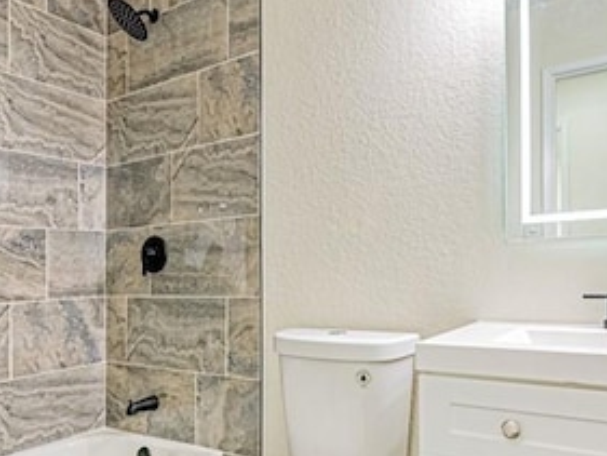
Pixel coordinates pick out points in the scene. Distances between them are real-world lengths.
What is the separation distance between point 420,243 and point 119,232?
4.61ft

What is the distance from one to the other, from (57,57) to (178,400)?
1.52 m

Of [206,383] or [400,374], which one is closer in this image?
[400,374]

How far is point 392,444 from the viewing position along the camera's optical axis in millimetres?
1499

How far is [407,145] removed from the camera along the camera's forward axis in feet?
5.78

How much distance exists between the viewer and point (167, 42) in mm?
2398

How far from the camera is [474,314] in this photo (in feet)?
5.21

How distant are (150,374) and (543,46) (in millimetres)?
1852

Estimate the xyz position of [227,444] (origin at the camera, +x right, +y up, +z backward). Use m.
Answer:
(-0.29, -0.83, -2.04)

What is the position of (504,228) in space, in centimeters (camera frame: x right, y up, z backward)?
(56, -1, -157)

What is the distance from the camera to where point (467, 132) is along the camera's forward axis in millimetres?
1656

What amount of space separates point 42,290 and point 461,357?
5.99 ft

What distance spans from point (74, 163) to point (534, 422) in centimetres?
212

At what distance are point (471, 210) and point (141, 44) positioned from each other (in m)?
1.63

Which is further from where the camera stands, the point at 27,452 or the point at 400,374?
the point at 27,452

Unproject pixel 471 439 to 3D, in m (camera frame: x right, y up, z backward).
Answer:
(0.32, -0.41, -1.03)

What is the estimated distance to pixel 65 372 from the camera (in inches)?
90.1

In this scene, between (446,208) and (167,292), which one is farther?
(167,292)

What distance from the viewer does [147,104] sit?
7.97 ft

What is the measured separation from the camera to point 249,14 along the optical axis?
217 centimetres

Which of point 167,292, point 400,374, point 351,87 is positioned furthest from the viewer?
point 167,292

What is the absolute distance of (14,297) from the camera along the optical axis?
2.15 metres

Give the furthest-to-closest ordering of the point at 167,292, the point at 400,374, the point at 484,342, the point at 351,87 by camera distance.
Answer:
the point at 167,292 → the point at 351,87 → the point at 400,374 → the point at 484,342
